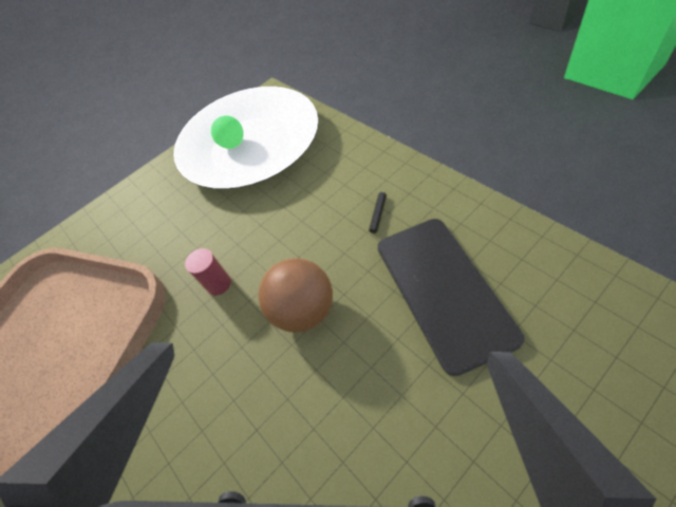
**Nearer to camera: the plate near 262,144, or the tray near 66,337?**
The tray sits closer.

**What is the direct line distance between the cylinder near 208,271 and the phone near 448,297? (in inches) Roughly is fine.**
It's about 9 in.

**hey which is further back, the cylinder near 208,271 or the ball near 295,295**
That would be the cylinder.

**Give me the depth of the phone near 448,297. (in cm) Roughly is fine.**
That's 36 cm.

